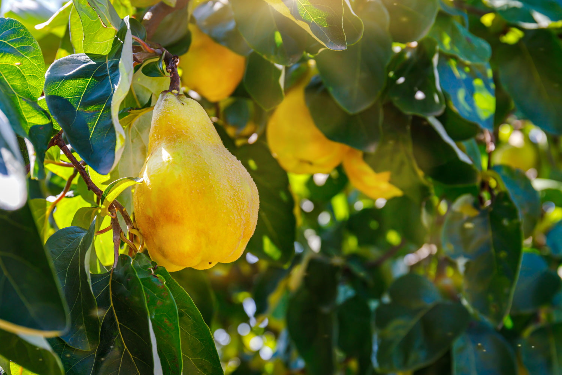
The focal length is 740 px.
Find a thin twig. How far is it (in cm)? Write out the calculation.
Position in the image: (115, 238)
Endpoints: (114, 208), (115, 266)
Apparent span = √((115 - 114)² + (266 - 208)²) = 58 px
Real span ≈ 3.2 cm
Depth = focal length × real span / apparent span = 740 × 3.2 / 58 = 40.8 cm
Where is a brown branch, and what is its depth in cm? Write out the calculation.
Position in the image: (87, 177)
Endpoints: (53, 137), (132, 227)
Apparent span = √((132 - 53)² + (227 - 137)²) = 120 px
Real span ≈ 6.8 cm
Depth = focal length × real span / apparent span = 740 × 6.8 / 120 = 41.9 cm
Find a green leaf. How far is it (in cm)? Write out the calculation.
Position in the image: (93, 99)
Endpoints: (88, 165), (125, 18)
Apparent span = √((125 - 88)² + (165 - 18)²) = 152 px
Real span ≈ 8.1 cm
Depth = focal length × real span / apparent span = 740 × 8.1 / 152 = 39.4 cm
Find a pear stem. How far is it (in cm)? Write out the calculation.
Position in the image: (173, 73)
Endpoints: (168, 52), (176, 94)
Apparent span = √((176 - 168)² + (94 - 52)²) = 43 px
Real span ≈ 2.5 cm
Depth = focal length × real span / apparent span = 740 × 2.5 / 43 = 43.0 cm
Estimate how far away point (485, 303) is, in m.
0.64
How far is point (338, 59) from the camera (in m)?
0.58
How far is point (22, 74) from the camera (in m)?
0.40
